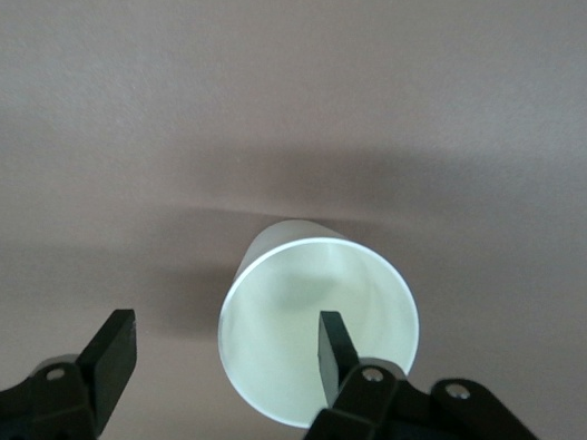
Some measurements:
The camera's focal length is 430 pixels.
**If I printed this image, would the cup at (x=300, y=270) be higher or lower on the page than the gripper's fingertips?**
higher

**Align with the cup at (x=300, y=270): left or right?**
right

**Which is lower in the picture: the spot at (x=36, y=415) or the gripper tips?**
the spot at (x=36, y=415)

